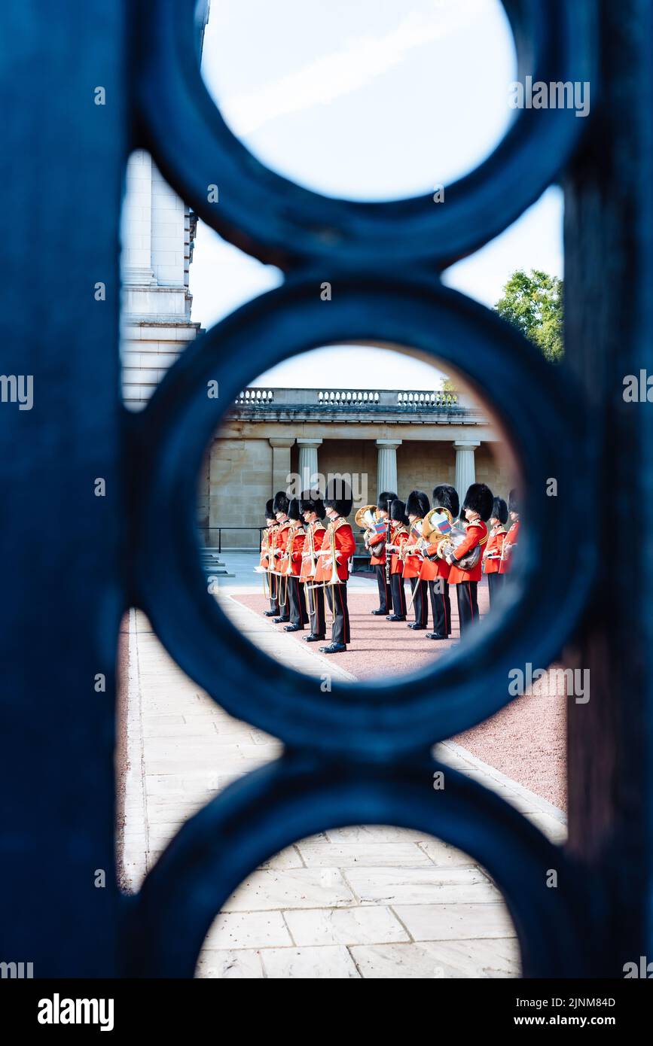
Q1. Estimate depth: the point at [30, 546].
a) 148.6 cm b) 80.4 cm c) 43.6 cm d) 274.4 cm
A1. c)

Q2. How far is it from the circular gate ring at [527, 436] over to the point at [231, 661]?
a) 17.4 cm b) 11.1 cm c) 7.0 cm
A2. b)

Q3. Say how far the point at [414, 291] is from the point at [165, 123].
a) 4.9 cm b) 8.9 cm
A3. b)

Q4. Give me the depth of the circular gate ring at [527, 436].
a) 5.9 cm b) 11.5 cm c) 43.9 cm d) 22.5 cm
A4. c)

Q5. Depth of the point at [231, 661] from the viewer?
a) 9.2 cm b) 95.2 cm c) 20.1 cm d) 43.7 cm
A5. d)

